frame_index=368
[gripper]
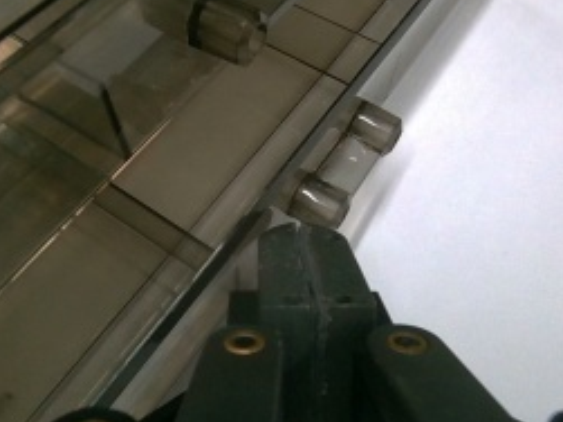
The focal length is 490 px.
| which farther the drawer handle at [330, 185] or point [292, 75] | Point [292, 75] |
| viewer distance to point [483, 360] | 4.4 inches |
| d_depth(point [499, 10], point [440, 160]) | 1.3 inches |
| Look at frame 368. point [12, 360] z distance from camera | 4.0 inches |
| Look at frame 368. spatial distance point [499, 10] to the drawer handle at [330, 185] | 4.2 inches |
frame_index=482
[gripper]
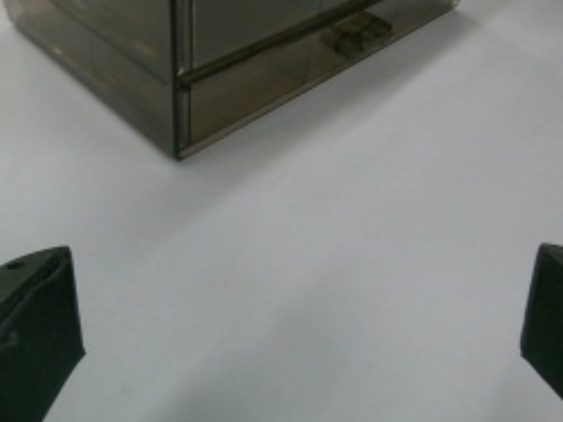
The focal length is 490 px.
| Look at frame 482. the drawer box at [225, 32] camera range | 6.9 inches |
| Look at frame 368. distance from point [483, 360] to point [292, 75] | 3.7 inches |
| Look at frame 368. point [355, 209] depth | 4.9 inches |
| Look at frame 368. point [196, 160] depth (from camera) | 5.1 inches |
